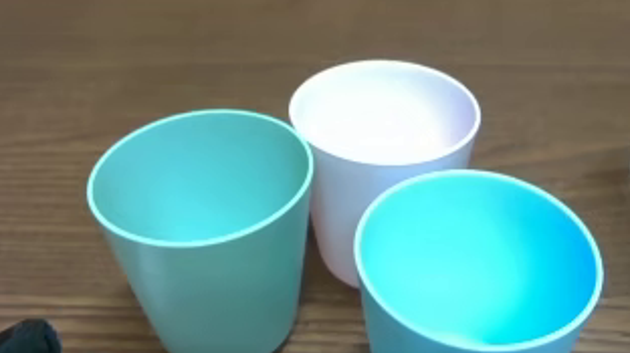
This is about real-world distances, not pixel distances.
Point x=489, y=77 and point x=416, y=132 sit about 17.6 cm from each other.
Between point x=63, y=107 and point x=400, y=243, the distance is 27.5 cm.
The image puts point x=489, y=77 at a depth of 43.9 cm.
From where the picture was taken, point x=416, y=132 is about 28.8 cm away.
From the camera's viewpoint, the farther of point x=388, y=73 and point x=400, y=243 is point x=388, y=73.
The camera is separated from point x=465, y=323 by 26.4 cm.
Comparing point x=259, y=206 and point x=63, y=107, the more distant object is point x=63, y=107.
